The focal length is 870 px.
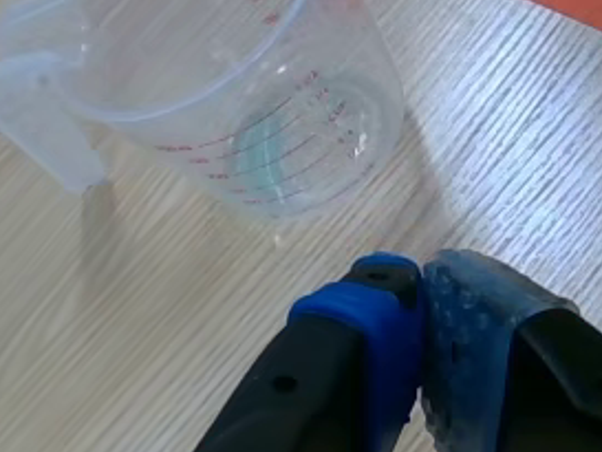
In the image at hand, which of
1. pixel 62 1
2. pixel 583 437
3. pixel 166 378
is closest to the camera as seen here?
pixel 583 437

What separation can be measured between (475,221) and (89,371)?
0.141m

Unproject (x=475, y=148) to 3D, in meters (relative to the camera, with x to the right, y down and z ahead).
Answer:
(0.057, -0.025, 0.283)

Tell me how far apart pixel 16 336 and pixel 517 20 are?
21.2 cm

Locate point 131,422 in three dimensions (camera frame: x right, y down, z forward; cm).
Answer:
(-5.5, 6.5, 28.5)

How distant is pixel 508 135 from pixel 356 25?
6.8 cm

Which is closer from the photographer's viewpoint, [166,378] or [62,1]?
[62,1]

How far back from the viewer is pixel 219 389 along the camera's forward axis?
0.278 meters

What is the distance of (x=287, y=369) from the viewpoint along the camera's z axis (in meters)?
0.093

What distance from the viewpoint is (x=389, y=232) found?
0.922 feet

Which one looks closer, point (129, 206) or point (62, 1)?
point (62, 1)

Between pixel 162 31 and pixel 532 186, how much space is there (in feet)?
0.429

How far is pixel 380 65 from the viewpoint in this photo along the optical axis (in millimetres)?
283

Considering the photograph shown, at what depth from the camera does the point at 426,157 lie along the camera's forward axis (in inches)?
11.37

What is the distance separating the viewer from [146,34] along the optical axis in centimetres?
28.8

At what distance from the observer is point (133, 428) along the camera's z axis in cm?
28.4

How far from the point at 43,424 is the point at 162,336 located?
5.1 cm

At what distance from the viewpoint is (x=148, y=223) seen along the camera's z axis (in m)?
0.322

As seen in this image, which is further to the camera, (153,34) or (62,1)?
(153,34)

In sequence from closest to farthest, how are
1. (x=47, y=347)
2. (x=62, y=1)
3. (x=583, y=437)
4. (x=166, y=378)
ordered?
(x=583, y=437) < (x=62, y=1) < (x=166, y=378) < (x=47, y=347)

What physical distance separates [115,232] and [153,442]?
0.084m

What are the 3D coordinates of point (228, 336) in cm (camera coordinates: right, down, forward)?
(-2.4, 3.7, 28.6)

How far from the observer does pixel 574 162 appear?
0.267 m
